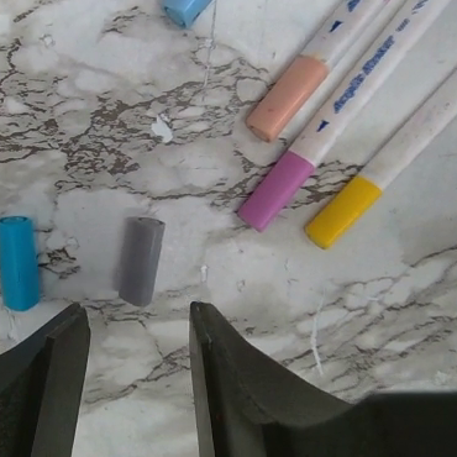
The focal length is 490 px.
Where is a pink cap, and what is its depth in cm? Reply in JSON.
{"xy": [278, 188], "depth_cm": 17.5}
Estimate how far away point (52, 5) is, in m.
0.147
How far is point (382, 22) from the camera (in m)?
0.175
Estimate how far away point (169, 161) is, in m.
0.171
